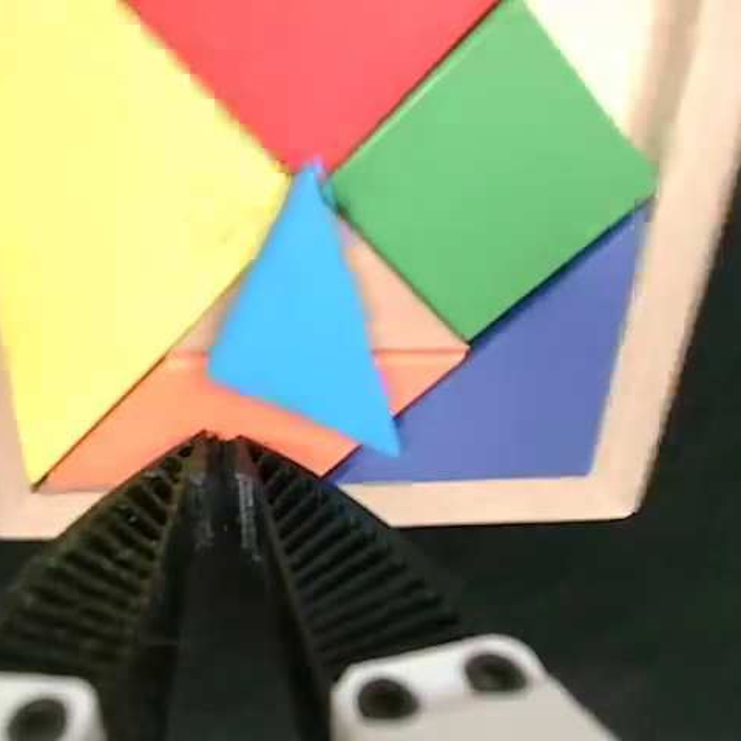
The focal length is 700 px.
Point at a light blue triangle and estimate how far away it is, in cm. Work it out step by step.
Pixel: (297, 324)
Opposite edges: (208, 348), (364, 307)
Span in the image = sqrt((364 - 208)^2 + (348 - 307)^2) = 161 px
Real span: about 2.6 cm
Depth = focal length * real span / span in the image = 700 * 2.6 / 161 = 11.3 cm
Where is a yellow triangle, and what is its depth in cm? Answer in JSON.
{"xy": [104, 199], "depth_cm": 10.4}
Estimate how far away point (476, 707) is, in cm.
7.2
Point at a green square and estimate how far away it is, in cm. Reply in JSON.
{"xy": [490, 170], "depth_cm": 10.2}
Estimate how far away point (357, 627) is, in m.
0.09
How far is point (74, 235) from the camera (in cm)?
10.6
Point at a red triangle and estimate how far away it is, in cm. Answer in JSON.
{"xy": [303, 62], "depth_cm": 9.6}
